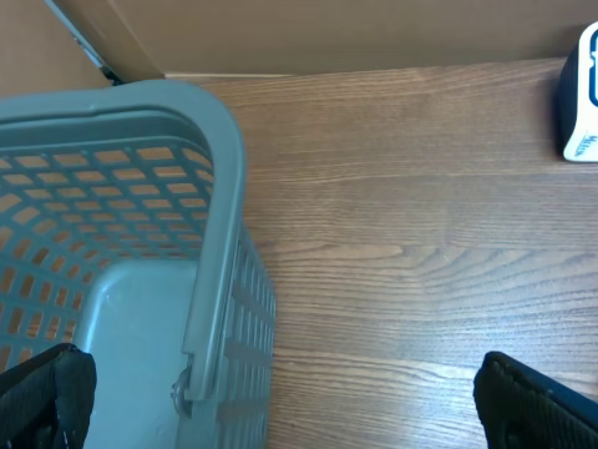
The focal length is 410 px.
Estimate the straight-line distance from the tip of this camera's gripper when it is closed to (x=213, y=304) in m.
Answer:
0.090

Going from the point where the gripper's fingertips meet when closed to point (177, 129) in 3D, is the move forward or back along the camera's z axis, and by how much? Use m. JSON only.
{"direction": "forward", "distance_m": 0.149}

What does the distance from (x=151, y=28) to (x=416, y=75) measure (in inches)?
15.74

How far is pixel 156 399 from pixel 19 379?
0.409 meters

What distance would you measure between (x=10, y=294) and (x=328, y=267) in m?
0.325

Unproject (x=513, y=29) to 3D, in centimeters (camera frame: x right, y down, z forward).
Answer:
(26.1, -23.7, 50.1)

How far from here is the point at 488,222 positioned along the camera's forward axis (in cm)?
45.4

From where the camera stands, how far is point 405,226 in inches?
18.51

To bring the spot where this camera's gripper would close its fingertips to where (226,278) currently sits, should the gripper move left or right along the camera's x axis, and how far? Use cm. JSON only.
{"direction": "left", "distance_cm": 2.8}

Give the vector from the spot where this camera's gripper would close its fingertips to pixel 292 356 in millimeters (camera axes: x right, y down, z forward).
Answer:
(-2, 108, 342)

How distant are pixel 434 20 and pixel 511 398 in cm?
52.7

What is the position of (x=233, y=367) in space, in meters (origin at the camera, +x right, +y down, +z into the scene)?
(-0.040, 0.087, 0.246)

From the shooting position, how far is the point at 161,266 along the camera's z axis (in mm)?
475

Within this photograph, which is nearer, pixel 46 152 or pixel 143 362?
pixel 46 152

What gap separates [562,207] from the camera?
445 mm

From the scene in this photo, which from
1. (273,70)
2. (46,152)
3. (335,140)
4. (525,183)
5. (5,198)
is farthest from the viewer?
(273,70)

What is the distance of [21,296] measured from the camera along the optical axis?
385 millimetres

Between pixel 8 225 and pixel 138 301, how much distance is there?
0.165m

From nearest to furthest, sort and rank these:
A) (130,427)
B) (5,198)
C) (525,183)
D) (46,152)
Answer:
(46,152)
(5,198)
(130,427)
(525,183)

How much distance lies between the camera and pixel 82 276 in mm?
453

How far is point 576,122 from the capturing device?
0.421 m

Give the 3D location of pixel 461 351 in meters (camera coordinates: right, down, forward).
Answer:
(0.162, 0.126, 0.410)

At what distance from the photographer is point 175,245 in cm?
42.8

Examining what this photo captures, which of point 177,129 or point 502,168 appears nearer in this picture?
point 177,129

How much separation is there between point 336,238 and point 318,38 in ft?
0.951

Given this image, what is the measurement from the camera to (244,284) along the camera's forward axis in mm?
277

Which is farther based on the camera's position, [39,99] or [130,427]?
[130,427]
